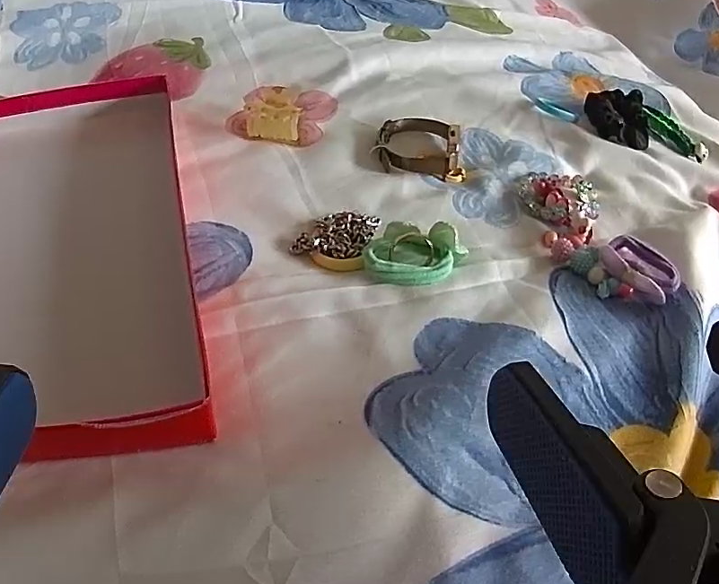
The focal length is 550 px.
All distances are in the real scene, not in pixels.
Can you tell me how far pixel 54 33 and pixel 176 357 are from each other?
404 mm

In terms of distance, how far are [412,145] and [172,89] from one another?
196 millimetres

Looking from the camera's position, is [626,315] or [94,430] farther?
[626,315]

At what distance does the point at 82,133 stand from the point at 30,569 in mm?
310

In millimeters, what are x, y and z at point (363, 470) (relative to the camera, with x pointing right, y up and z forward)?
(3, -64, 191)

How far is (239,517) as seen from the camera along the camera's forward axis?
17.2cm

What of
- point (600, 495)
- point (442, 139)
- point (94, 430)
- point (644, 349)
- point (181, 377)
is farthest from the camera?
point (442, 139)

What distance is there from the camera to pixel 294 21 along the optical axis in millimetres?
500

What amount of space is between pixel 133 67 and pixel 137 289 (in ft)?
0.878

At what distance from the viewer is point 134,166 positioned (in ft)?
1.080

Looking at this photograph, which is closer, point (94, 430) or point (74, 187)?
point (94, 430)

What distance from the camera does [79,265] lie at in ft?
0.877

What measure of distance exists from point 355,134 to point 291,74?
0.094 meters

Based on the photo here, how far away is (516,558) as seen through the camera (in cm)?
18.4

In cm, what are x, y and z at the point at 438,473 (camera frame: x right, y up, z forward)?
(3.0, -6.7, 19.6)

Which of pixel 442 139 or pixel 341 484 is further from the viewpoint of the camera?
pixel 442 139

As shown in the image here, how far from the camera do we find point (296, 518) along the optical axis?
0.574 feet

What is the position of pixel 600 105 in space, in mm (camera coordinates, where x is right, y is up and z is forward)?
(208, 146, 417)

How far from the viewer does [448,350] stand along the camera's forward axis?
0.248 m

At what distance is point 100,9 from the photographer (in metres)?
0.455

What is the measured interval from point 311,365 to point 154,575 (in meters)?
0.111

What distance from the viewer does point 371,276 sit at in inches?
11.15

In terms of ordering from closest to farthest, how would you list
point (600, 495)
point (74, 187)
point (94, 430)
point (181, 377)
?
point (600, 495)
point (94, 430)
point (181, 377)
point (74, 187)
